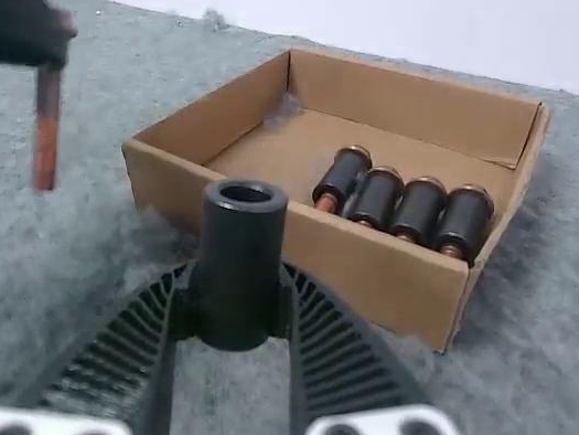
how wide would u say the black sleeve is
1.8 cm.
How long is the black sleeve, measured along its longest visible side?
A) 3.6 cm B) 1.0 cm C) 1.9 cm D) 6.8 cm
A
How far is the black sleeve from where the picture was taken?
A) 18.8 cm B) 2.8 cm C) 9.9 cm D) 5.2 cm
C
